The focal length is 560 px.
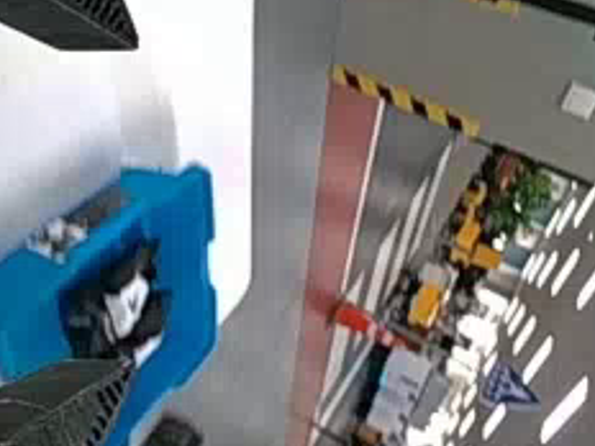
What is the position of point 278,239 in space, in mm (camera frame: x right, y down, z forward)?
(-107, 97, 3338)

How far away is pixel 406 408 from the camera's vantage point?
9090 mm

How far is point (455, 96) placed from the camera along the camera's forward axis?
2494mm

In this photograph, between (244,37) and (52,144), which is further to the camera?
(244,37)

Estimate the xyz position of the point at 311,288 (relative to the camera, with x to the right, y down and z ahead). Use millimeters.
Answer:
(122, 519, 4462)

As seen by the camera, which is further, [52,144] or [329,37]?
[329,37]

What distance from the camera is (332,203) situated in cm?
398.2

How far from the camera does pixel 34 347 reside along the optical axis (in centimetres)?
51.7

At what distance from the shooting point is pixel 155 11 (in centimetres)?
48.8

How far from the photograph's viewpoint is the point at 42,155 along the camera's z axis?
457 mm

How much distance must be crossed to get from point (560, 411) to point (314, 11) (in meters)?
5.535

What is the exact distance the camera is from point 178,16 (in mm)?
516

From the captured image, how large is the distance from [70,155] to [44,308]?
0.144m

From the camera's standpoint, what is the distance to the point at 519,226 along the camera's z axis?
10.784m

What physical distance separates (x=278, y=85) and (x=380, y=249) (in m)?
3.868

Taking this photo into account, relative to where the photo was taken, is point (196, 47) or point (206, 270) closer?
point (196, 47)

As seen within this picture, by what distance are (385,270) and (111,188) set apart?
656.1 cm

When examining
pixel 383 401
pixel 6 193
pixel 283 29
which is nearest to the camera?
pixel 6 193

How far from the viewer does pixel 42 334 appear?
1.719 feet

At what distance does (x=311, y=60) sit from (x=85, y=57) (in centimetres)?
226.8

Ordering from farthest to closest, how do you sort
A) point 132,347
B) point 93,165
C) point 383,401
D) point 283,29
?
point 383,401
point 283,29
point 132,347
point 93,165

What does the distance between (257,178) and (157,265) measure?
2084 millimetres

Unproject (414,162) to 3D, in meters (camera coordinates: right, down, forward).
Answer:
(1.219, -0.630, 5.684)
